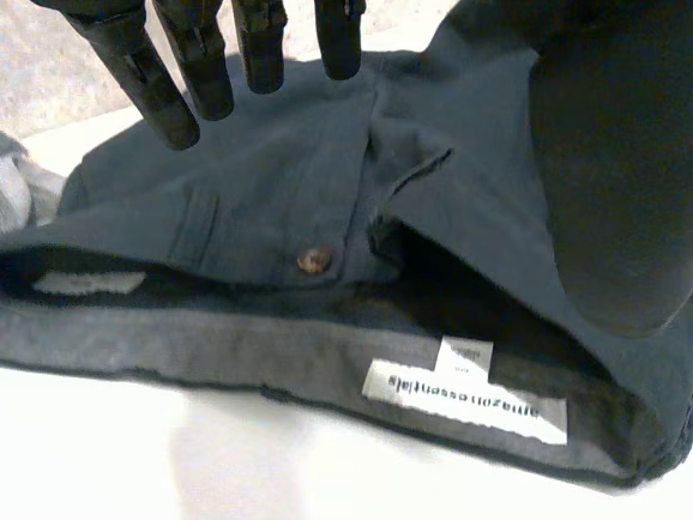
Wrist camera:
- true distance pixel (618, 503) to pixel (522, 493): 4 centimeters.
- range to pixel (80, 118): 63 centimeters.
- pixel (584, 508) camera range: 19 centimeters.
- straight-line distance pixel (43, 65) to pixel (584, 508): 69 centimeters.
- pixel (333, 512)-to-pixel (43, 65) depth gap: 37 centimeters.
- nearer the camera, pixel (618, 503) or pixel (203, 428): Pixel (618, 503).
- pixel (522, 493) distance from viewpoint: 20 centimeters.
